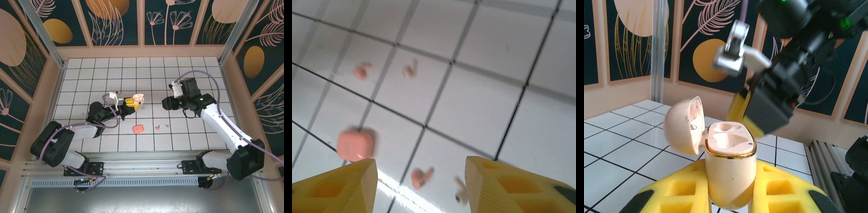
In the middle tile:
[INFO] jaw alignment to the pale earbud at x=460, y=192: right by 2.1 inches, down by 5.9 inches
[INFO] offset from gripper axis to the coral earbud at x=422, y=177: right by 0.2 inches, down by 5.9 inches
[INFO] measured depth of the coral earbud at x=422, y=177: 10.6 inches
